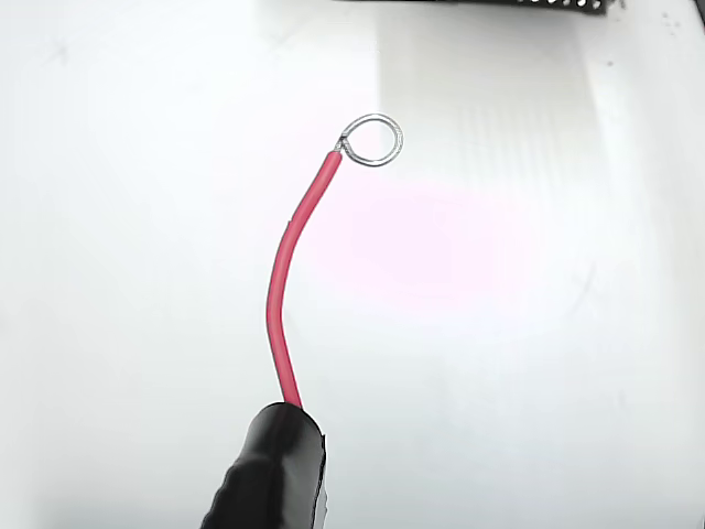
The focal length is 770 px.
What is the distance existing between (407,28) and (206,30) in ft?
0.293

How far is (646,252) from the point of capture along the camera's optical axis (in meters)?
0.268

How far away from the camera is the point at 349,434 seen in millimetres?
240

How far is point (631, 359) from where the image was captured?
9.82 inches

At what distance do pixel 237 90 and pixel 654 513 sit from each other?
0.228 metres

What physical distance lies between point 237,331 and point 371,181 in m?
0.075

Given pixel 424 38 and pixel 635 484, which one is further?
pixel 424 38

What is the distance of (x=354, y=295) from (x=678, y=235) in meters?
0.126

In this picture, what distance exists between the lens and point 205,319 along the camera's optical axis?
0.842 feet

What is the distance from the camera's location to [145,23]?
0.322 meters

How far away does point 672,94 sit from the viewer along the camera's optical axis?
0.991 feet

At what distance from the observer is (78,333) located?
10.02 inches

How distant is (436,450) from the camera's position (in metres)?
0.237

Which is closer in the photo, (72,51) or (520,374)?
(520,374)

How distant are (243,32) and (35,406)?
0.182 meters

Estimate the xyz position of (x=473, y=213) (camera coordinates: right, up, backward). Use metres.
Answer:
(0.036, 0.020, -0.274)

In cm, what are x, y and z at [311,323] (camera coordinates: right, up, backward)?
(-2.1, -1.9, -25.6)

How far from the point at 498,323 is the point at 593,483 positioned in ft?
0.213

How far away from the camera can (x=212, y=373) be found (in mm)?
248

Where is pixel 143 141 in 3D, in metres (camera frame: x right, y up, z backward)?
(-0.093, 0.051, -0.290)
